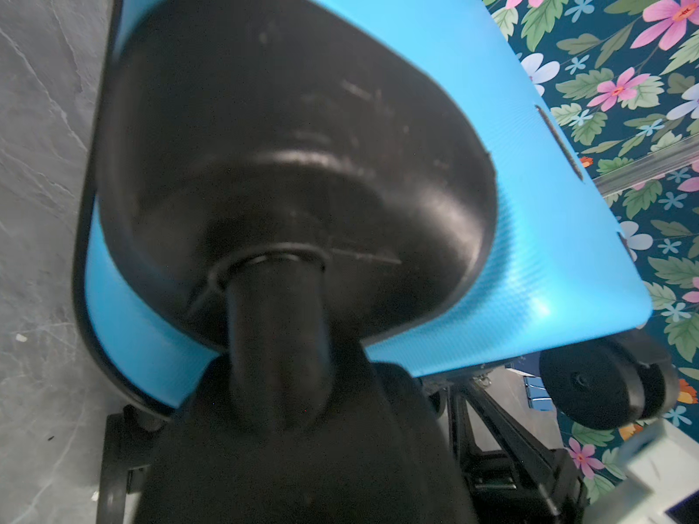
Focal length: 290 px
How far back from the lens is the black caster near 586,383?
0.184 m

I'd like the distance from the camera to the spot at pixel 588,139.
0.633 m

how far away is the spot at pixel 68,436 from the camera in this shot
0.162 m

